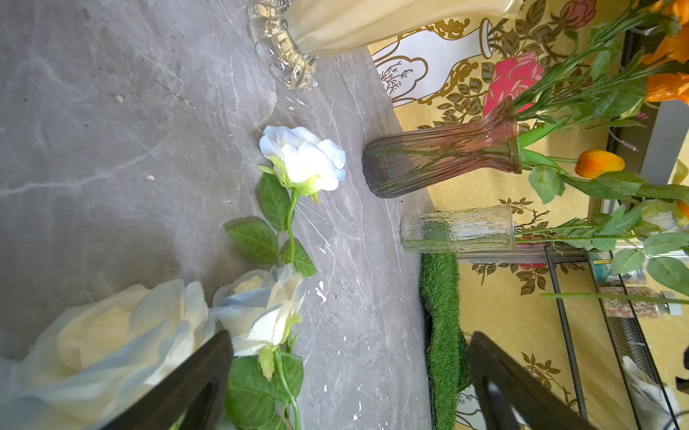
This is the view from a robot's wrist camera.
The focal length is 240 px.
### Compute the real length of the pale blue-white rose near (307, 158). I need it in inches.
It's about 3 inches long.

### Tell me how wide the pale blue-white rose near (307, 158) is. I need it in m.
Looks like 0.05 metres.

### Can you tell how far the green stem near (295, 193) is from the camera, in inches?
Around 10 inches.

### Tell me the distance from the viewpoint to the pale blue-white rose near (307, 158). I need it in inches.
Its depth is about 9 inches.

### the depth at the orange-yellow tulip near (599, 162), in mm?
It's 299 millimetres away.

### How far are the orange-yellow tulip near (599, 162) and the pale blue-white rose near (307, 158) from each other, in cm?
approx 36 centimetres

